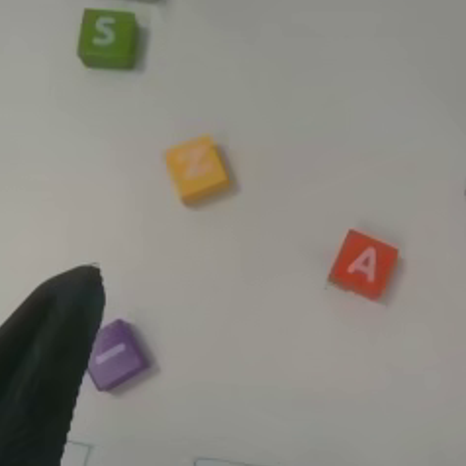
Planning a pinch grasp: is the green square @ 110,28 narrower than the 2 inches finger gap?
Answer:
Yes
distance camera the yellow block @ 194,159
Report lengths in inches.
Answer:
14.2 inches
How wide do my fingers need to spread to hold the yellow block @ 194,159? Report lengths in inches.
Answer:
1.1 inches
Estimate depth: the purple block @ 120,361. Report lengths in inches.
Answer:
13.6 inches
